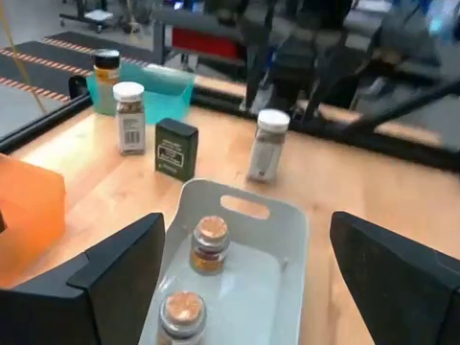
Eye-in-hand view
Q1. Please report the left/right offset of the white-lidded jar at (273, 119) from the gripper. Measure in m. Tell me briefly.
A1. 0.071 m to the right, roughly.

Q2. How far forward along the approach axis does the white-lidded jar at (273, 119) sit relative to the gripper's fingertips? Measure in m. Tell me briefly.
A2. 0.342 m forward.

